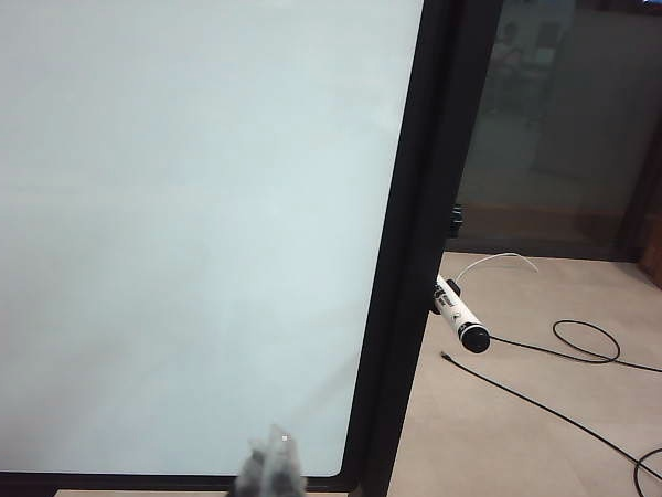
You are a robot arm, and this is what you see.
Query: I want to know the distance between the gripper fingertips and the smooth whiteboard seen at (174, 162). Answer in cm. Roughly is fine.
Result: 22
